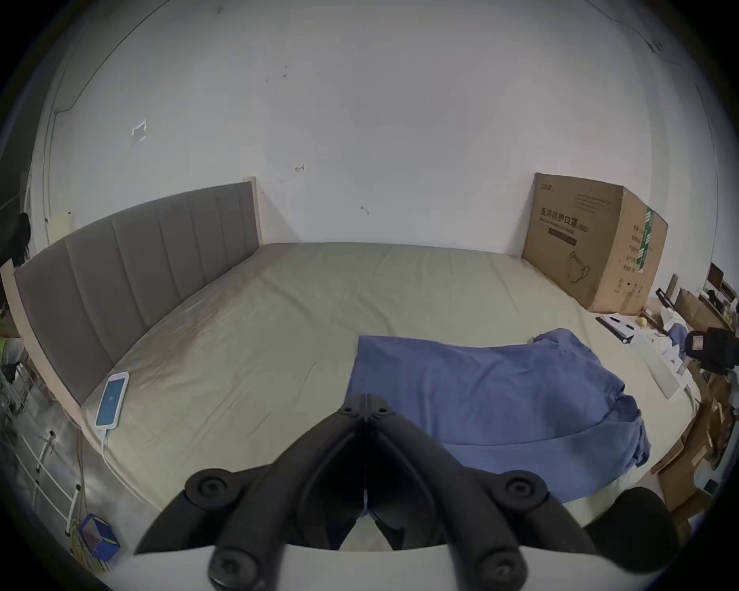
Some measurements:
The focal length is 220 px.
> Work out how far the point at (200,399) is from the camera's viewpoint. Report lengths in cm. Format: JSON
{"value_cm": 29.5}
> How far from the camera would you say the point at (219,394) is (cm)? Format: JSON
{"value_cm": 31.3}
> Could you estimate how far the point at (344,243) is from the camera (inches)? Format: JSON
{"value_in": 43.6}
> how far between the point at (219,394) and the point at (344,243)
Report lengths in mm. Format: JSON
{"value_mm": 916}
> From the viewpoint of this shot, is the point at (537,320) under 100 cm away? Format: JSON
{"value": true}
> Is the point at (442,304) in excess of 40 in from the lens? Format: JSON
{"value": false}
